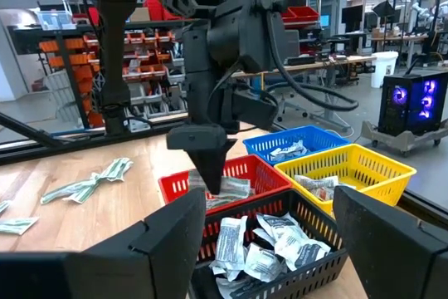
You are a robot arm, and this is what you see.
How far must the arm move sideways so the gripper is aligned with the red tray at x=224, y=187? Answer in cm. Just the number. Use signs: + is right.
-3.5
how far till the fingertips are even with the red tray at x=224, y=187
Answer in cm. Just the number.
23.2
